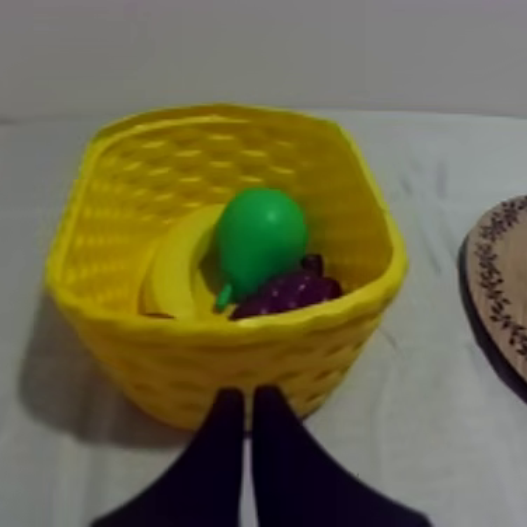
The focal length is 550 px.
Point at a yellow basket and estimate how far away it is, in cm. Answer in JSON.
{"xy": [184, 358], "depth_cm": 23.4}
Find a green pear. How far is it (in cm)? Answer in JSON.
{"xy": [259, 236], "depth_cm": 36.2}
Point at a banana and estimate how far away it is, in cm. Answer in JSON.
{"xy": [177, 264], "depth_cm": 38.7}
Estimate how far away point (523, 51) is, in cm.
57.7
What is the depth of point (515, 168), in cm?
52.3
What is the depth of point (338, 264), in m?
0.35
